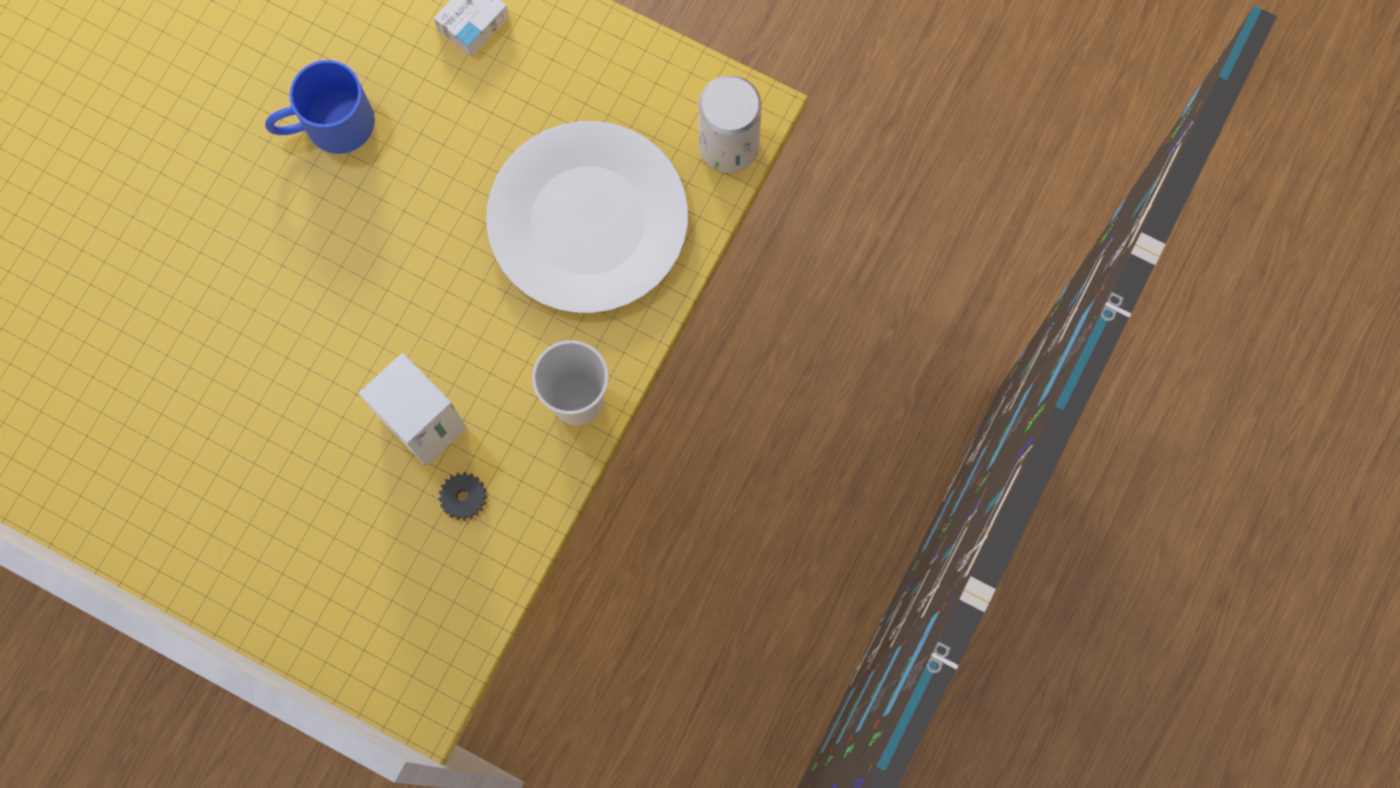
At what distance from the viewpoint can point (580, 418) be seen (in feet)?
6.041

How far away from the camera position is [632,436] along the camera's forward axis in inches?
104.47

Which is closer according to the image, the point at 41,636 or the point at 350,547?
the point at 350,547

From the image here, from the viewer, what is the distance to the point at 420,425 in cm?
177.9

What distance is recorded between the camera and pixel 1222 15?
2.800 metres

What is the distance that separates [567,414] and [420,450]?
160mm

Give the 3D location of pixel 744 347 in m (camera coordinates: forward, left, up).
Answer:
(2.683, -0.067, 0.070)

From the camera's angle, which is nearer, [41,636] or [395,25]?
[395,25]

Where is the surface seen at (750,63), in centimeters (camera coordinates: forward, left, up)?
(278.8, -7.8, 51.4)

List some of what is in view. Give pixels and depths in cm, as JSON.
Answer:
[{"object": "cup", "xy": [571, 381], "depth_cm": 190.7}, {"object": "plate", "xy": [587, 216], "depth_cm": 195.0}]

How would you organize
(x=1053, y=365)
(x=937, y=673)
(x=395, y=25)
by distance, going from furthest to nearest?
(x=395, y=25), (x=1053, y=365), (x=937, y=673)

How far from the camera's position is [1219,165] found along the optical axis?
274.3 cm

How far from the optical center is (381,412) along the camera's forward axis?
5.846 feet

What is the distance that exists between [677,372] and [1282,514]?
910mm

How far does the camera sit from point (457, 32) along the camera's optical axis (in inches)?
77.66

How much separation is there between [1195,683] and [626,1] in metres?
1.341

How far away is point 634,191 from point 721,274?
30.01 inches

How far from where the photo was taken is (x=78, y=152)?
6.480 ft
